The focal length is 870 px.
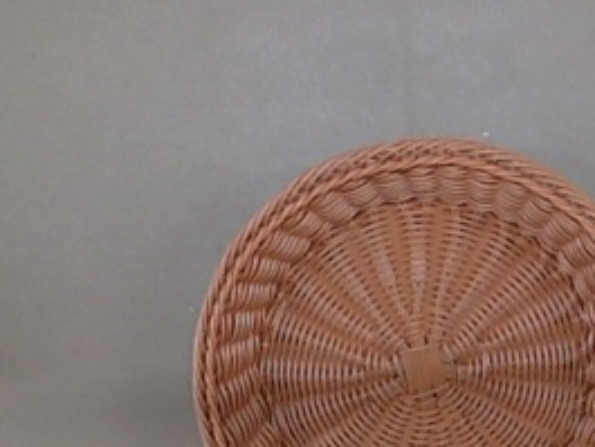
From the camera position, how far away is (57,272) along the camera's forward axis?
0.608m

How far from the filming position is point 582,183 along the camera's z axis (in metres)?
0.567

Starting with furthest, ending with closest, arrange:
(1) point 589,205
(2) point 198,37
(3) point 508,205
(2) point 198,37, (3) point 508,205, (1) point 589,205

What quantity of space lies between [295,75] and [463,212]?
0.466 feet

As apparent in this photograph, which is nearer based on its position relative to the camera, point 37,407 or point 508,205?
point 508,205

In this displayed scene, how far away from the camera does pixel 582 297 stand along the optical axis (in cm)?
55.2

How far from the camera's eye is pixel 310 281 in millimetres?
576

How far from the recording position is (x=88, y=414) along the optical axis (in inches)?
23.93

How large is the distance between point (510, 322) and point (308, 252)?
0.460ft

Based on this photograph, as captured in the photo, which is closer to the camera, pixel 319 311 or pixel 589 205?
pixel 589 205

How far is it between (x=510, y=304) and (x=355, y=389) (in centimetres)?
11.7

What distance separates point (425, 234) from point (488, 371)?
100 millimetres

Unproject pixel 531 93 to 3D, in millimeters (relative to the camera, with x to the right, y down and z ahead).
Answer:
(153, -84, 570)

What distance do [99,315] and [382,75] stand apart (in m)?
0.250

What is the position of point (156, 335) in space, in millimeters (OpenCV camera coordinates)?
(-96, 78, 601)

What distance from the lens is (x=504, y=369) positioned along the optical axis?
562 millimetres

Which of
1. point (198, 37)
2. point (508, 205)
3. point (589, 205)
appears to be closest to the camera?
point (589, 205)

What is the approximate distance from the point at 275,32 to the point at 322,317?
189mm

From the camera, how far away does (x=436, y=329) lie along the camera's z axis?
1.856 feet

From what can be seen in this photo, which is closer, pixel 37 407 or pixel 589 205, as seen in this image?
pixel 589 205

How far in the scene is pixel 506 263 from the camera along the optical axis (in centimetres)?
56.1

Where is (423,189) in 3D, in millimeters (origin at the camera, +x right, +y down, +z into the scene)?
(80, -21, 553)

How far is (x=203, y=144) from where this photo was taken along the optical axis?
594 millimetres
